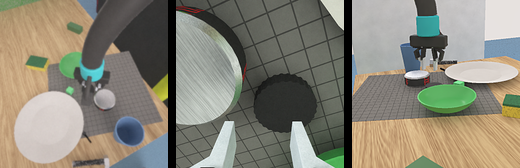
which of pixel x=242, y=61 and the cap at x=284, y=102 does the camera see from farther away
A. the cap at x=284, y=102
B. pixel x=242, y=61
A. the cap at x=284, y=102
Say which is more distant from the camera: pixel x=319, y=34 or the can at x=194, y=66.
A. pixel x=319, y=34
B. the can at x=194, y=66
A. pixel x=319, y=34
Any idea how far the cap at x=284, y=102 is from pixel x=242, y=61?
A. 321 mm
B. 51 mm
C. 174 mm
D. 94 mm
B. 51 mm
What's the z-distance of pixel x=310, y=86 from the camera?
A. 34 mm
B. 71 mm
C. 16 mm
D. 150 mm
D. 150 mm
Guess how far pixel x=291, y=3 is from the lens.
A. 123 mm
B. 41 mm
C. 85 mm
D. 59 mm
A. 123 mm
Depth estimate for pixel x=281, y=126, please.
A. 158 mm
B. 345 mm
A. 158 mm
